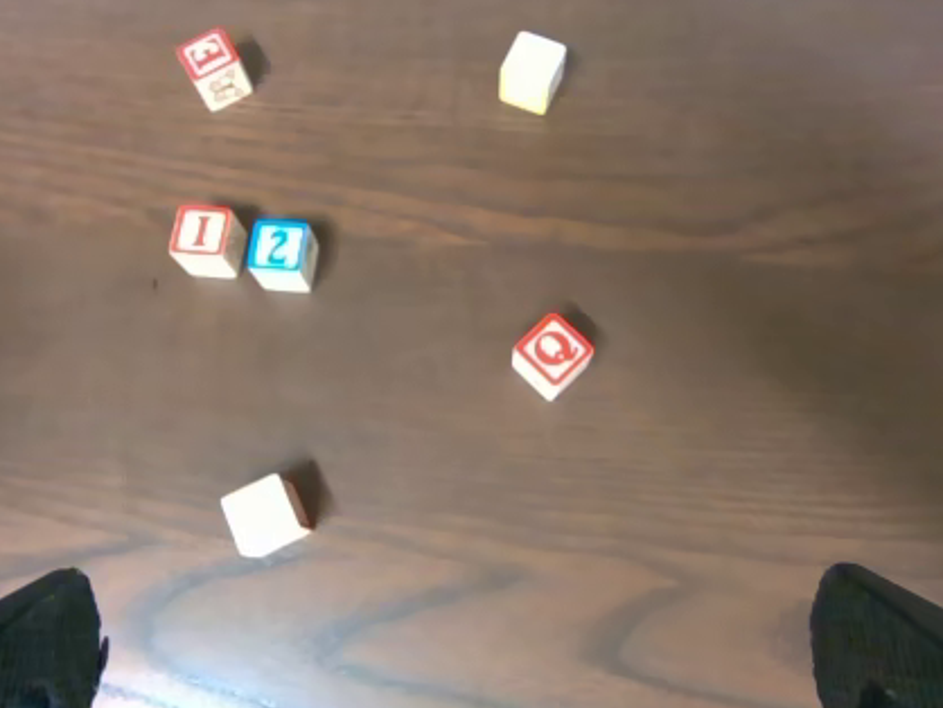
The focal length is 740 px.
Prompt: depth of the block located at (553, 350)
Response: Somewhere near 37.3 cm.

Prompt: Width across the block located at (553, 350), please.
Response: 3.6 cm

